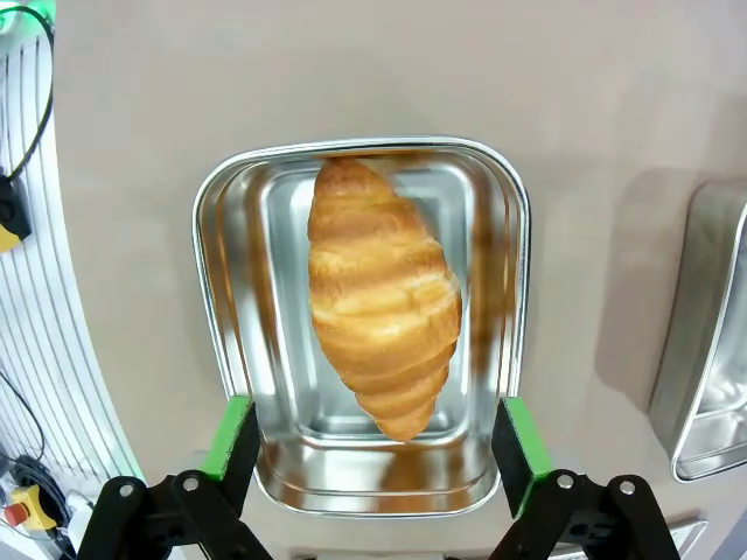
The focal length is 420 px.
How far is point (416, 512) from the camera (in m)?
0.199
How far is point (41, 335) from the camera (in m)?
0.416
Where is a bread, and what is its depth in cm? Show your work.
Location: (383, 313)
Edges: (309, 300), (460, 300)
Size in the image = 460 − 309 = 151 px
Physical size ≈ 6.6 cm
Distance = focal length × physical size / size in the image = 420 × 6.6 / 151 = 18.4 cm
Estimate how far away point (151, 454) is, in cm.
27.3
